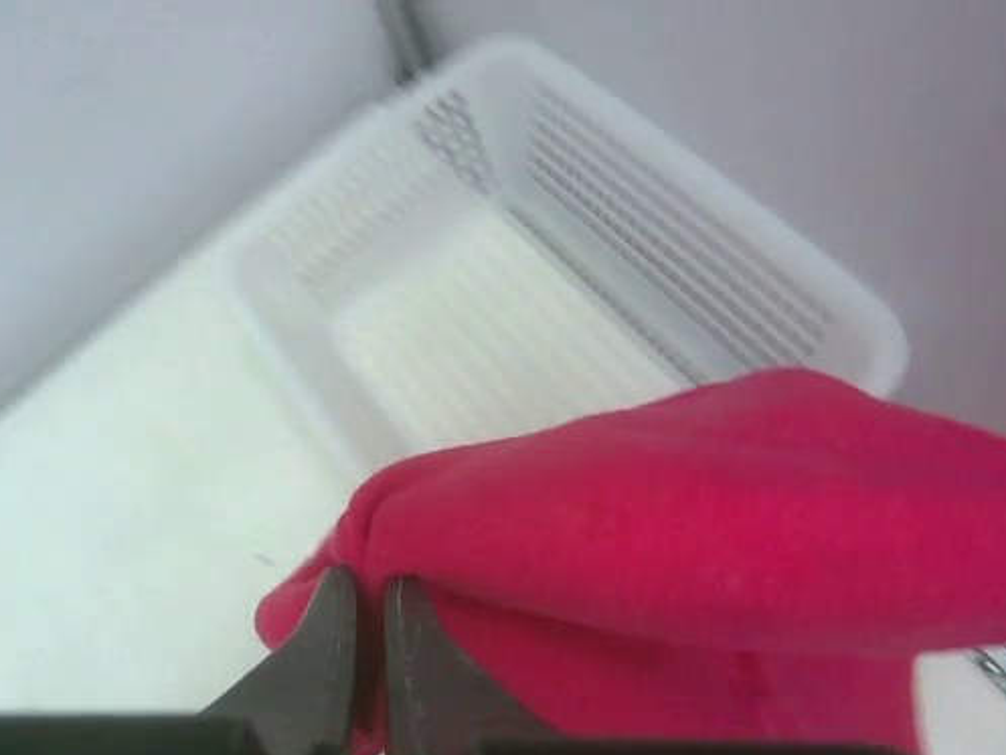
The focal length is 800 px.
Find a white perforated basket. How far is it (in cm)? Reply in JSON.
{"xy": [505, 258], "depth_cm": 57.1}
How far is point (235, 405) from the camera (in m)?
0.662
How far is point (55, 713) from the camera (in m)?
0.598
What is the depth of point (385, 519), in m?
0.141
